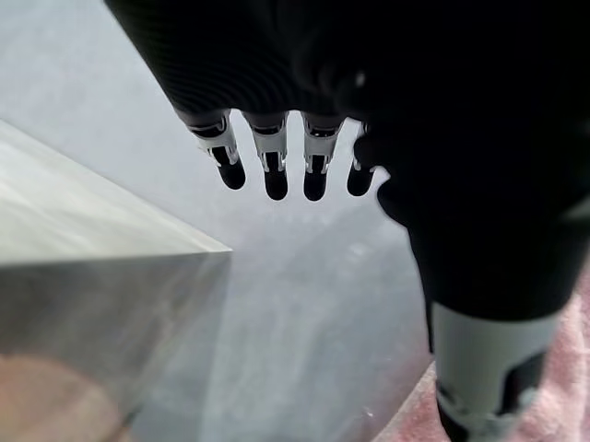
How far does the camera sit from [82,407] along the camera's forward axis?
12.5 centimetres

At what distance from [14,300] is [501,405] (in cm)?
11.8

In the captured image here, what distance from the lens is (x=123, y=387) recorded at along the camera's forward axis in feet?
0.546

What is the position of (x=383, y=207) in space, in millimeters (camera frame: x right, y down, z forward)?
(20, -8, 70)

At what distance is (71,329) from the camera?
96 millimetres

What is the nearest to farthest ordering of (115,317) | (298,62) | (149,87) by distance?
(298,62) < (115,317) < (149,87)

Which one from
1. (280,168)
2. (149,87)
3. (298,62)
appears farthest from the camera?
(149,87)

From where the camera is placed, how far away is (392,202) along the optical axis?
0.210 ft

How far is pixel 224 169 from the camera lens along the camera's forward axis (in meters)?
0.156

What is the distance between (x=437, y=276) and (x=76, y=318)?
11.0 centimetres

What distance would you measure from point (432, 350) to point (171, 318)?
0.192m

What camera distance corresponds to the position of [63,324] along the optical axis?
0.296ft

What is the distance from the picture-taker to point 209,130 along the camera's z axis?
0.117m

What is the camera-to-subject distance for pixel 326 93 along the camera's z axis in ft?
0.210

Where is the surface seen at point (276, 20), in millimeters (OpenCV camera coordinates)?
(-4, -41, 55)

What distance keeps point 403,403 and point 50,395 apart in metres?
0.287

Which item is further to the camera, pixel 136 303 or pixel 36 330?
pixel 136 303

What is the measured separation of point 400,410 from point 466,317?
28.0cm

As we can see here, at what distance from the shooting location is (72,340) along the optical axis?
0.323 ft

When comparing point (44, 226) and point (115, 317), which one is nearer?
point (44, 226)

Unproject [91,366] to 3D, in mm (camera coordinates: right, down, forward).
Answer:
(-84, 51, 118)

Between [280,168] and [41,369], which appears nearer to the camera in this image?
[41,369]
